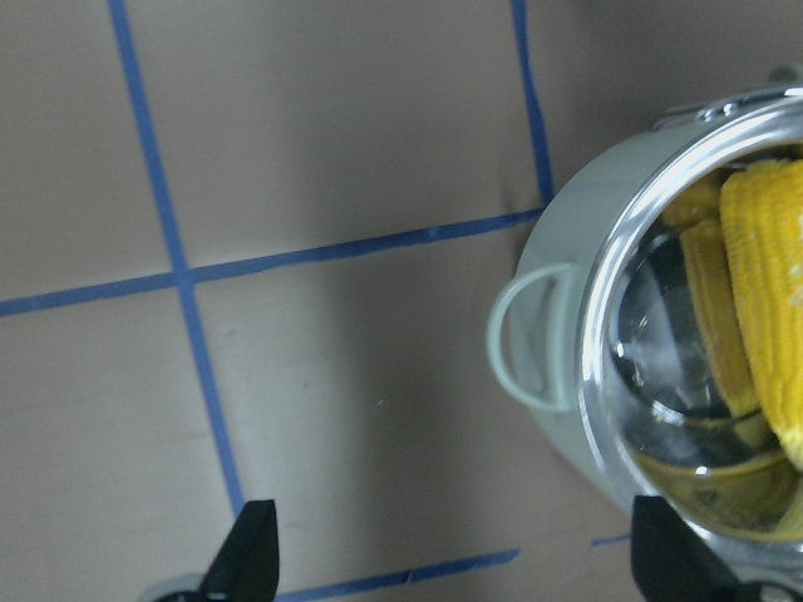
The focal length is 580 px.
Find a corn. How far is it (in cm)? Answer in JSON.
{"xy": [707, 275], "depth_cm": 36.1}
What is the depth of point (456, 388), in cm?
39.9
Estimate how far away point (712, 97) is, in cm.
38.3
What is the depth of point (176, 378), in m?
0.388
